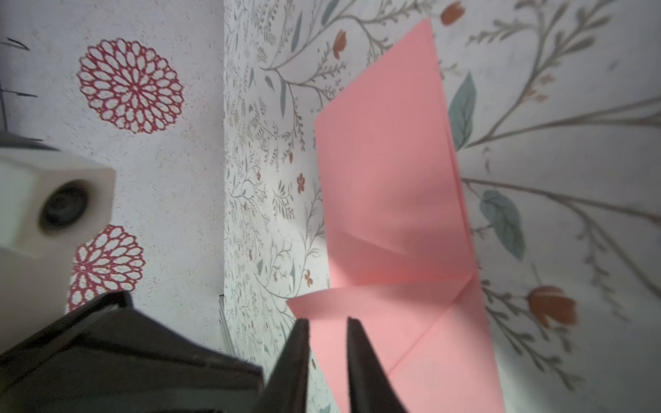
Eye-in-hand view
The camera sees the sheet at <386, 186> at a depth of 12 cm.
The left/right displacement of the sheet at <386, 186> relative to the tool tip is 3 cm to the right.
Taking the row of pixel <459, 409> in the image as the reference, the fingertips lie above it.
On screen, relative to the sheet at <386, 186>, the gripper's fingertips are lower.
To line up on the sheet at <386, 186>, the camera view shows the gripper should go up.
